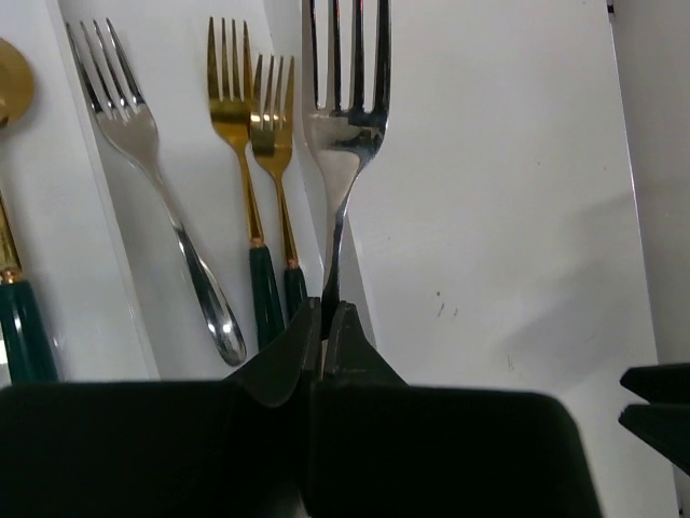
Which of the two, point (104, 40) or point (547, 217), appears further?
point (547, 217)

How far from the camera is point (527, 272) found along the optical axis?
34.5cm

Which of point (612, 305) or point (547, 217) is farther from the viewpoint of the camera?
point (612, 305)

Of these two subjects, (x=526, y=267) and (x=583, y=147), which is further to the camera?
(x=583, y=147)

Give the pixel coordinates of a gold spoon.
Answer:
(9,85)

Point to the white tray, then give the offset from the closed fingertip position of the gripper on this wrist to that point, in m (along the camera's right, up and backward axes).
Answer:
(184, 97), offset (-0.071, 0.096, -0.053)

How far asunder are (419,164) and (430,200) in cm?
2.5

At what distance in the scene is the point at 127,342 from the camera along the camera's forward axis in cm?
18.9

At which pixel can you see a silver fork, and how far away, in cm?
(345, 119), 14.1 cm

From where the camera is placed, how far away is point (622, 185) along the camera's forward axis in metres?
0.427

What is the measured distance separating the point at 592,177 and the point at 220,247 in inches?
14.12

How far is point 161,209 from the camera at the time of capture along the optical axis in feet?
0.638

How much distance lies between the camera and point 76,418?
0.105ft

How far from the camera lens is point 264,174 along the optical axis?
0.221 metres

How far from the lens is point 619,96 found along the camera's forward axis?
16.82 inches

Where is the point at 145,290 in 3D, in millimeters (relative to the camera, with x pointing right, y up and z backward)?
(-90, -13, -190)

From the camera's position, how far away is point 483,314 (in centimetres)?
31.7

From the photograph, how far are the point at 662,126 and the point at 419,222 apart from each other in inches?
14.61

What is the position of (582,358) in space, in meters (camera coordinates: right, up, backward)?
(0.218, -0.088, -0.385)

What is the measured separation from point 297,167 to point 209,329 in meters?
0.096
